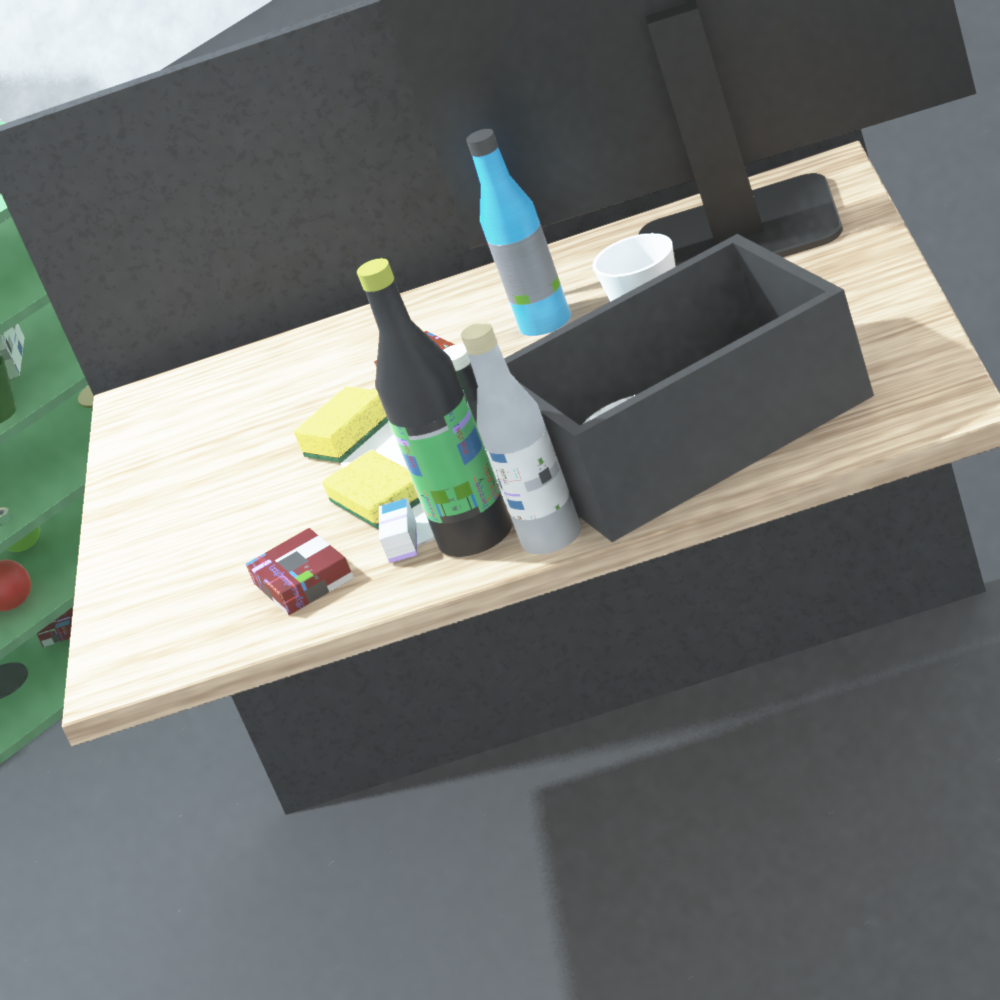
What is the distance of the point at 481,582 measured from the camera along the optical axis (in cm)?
248.2

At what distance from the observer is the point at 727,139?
2828 millimetres

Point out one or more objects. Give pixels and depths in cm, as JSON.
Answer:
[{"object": "monitor", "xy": [671, 100], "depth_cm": 280.3}]

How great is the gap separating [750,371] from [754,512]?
0.132m

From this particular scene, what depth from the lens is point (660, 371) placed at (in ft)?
8.681

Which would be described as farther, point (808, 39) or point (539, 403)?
point (808, 39)

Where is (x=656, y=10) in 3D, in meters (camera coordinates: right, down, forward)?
(0.165, -0.516, 2.779)

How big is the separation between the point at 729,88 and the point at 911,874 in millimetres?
909

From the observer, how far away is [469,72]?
280.8 centimetres

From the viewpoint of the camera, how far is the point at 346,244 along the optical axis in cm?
308.0

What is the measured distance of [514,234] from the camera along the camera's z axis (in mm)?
2806

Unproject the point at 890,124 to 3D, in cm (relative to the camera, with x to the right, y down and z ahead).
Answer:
(68.9, -66.3, 465.2)

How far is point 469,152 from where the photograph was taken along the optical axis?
2855 millimetres

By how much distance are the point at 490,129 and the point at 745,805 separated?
91.5 centimetres

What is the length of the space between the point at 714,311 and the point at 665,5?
358 millimetres

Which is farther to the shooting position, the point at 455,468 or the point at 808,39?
the point at 808,39

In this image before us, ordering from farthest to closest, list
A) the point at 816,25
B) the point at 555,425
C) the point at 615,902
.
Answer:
the point at 615,902
the point at 816,25
the point at 555,425

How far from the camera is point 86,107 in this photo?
116.89 inches
